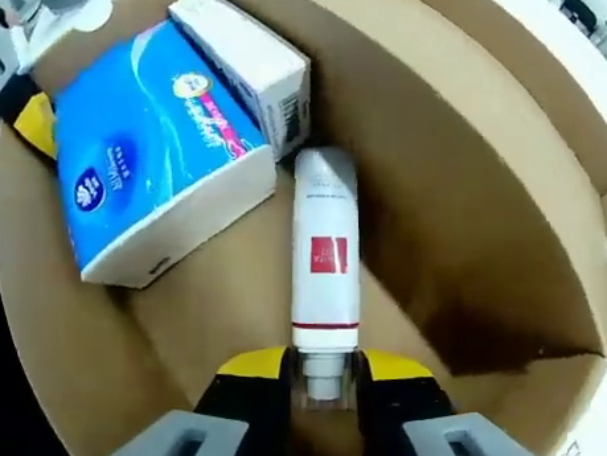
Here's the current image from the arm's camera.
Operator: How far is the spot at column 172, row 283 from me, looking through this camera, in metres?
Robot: 0.138
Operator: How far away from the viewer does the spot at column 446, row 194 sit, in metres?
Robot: 0.089
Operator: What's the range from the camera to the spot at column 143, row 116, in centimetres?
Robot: 9.9
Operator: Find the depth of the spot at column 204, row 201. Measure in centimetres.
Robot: 10.6
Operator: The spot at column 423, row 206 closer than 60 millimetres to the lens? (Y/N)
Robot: N.
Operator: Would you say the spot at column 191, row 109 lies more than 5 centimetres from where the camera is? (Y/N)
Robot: Y.
